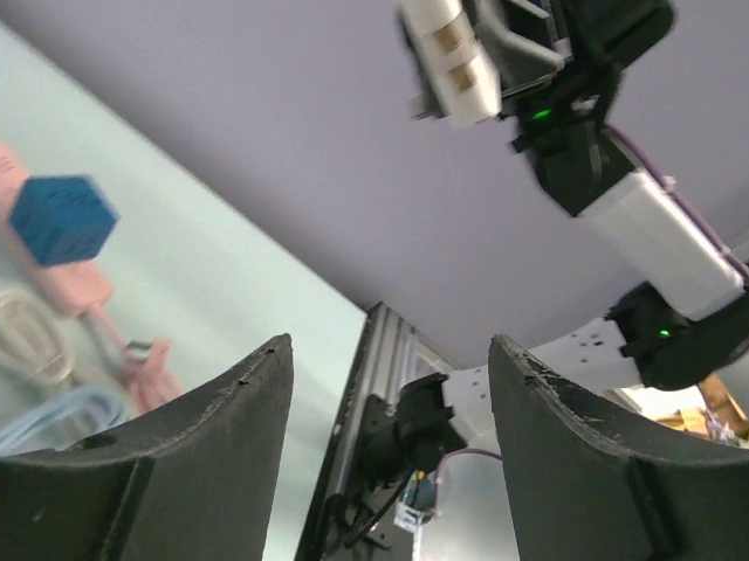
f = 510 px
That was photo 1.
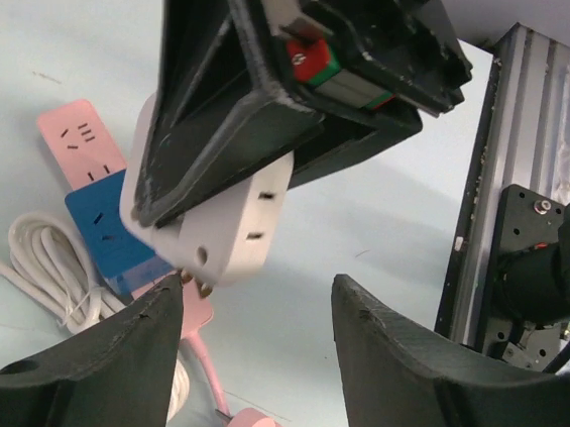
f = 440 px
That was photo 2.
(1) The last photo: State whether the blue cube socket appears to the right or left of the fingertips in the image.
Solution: left
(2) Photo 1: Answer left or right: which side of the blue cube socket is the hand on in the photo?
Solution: right
